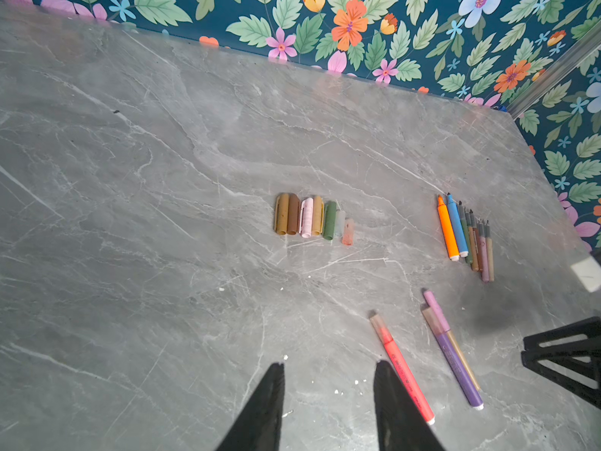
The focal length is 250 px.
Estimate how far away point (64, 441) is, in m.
0.210
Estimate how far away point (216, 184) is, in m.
0.348
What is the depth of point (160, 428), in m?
0.234
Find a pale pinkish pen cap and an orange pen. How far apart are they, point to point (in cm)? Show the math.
Pale pinkish pen cap: at (428, 295), depth ≈ 38.4 cm
Orange pen: at (451, 244), depth ≈ 44.1 cm
Difference in the image plane ≈ 9.2 cm
Depth difference = 44.1 - 38.4 = 5.7 cm
Total distance = √(difference in the image plane² + depth difference²) = √(9.2² + 5.7²) = 10.8 cm
